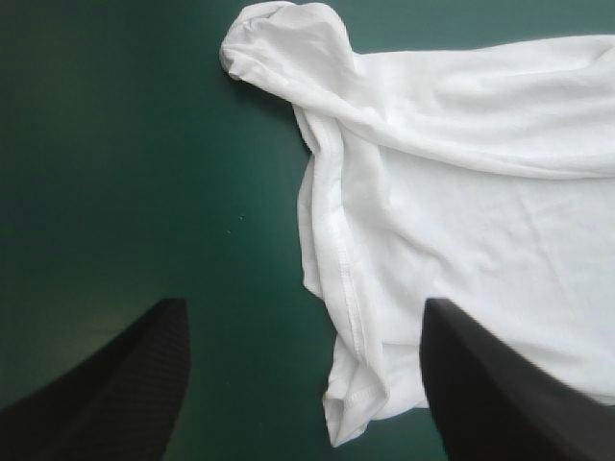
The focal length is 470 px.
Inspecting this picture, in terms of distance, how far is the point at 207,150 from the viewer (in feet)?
1.160

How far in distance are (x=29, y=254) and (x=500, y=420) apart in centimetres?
35.7

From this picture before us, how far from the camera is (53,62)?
36.7 cm

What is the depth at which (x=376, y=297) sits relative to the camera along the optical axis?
1.084 feet

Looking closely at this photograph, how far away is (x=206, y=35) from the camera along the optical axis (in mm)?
366

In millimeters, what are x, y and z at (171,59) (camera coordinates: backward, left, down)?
(-364, 101, -113)

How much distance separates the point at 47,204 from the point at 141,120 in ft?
0.302

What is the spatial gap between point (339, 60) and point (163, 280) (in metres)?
0.206

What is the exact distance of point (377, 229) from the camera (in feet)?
1.110

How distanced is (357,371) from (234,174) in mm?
164

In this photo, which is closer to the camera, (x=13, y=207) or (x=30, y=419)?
(x=30, y=419)

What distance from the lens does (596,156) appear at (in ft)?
1.116

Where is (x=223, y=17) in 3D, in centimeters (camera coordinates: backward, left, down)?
(-36.7, 6.1, -14.5)

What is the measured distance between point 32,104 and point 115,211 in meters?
0.107

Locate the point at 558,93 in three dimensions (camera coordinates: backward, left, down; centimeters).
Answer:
(-34.5, -18.3, -8.1)

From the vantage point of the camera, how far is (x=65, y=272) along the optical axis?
1.136ft

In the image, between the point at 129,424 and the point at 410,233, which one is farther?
the point at 410,233

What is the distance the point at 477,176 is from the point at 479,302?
8.9 cm

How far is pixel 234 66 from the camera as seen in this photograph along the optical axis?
348 millimetres

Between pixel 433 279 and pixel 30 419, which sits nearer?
pixel 30 419

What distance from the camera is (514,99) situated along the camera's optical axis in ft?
1.135
